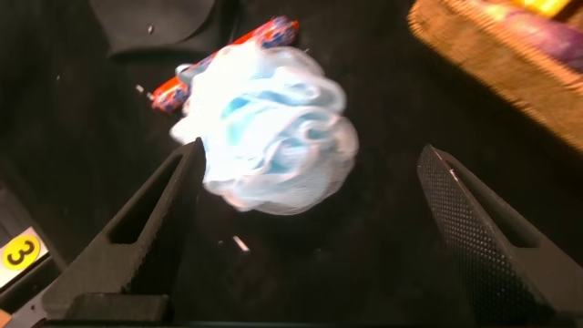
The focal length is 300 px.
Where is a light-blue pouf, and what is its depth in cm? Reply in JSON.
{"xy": [272, 128], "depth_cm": 19.8}
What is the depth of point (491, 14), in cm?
22.7
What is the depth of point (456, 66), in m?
0.267
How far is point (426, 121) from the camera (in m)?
0.270
